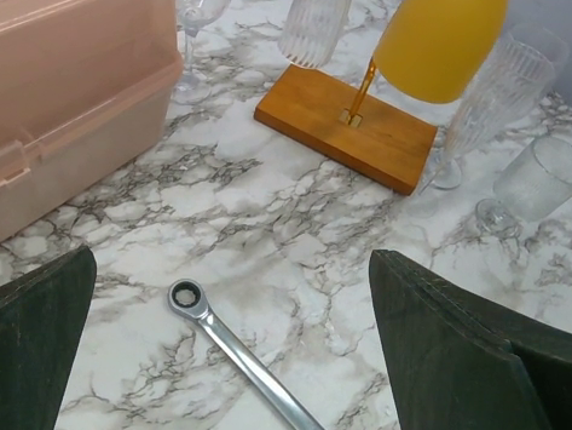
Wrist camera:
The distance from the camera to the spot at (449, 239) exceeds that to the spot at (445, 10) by 21.5 cm.
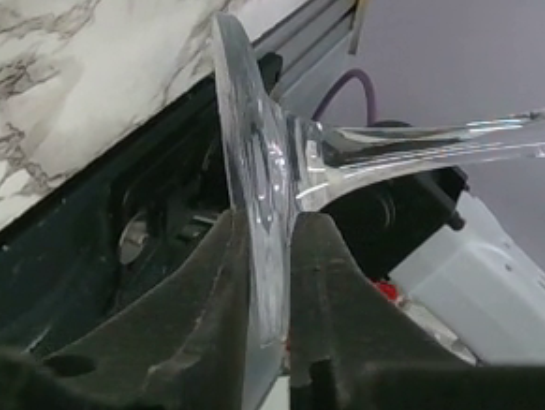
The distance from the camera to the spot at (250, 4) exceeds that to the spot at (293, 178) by 29.7 cm.
